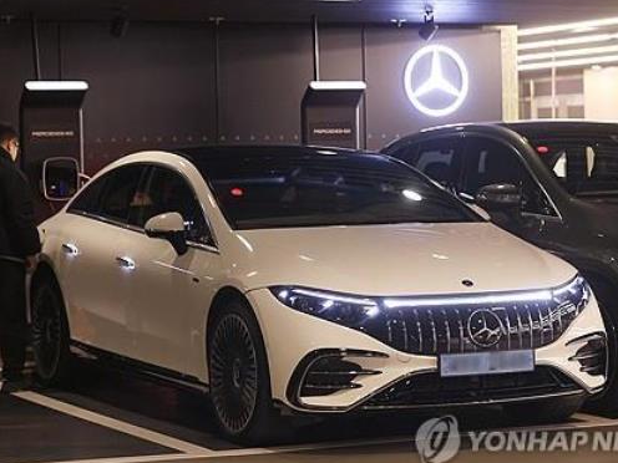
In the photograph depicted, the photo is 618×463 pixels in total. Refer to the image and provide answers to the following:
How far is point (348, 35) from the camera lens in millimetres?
14155

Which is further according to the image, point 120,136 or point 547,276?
point 120,136

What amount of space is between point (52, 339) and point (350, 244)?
2982 mm

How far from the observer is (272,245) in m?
7.50

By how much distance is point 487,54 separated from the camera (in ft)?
48.0

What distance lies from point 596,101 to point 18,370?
1530cm

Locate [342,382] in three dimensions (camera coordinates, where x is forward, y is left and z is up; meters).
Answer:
(6.97, -0.16, -0.74)

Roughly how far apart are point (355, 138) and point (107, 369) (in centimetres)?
542

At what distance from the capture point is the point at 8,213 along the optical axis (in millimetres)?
9648

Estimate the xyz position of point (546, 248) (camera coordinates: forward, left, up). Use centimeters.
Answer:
(865, -144, -10)

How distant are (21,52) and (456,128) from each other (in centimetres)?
472

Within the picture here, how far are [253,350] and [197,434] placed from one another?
940mm

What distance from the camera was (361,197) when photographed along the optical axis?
8.39 m

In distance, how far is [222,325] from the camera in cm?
751

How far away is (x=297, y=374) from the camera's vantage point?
6.94 metres

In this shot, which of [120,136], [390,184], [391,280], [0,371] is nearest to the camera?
[391,280]

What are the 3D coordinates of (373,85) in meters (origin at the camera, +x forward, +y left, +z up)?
(14.26, -0.64, 1.46)

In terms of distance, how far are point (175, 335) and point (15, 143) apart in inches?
104

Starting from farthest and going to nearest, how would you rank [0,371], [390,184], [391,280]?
[0,371]
[390,184]
[391,280]

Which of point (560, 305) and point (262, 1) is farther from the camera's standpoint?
point (262, 1)

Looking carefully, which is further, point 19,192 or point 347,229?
point 19,192

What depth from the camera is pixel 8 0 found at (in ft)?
37.9

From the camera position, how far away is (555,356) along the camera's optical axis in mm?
7306
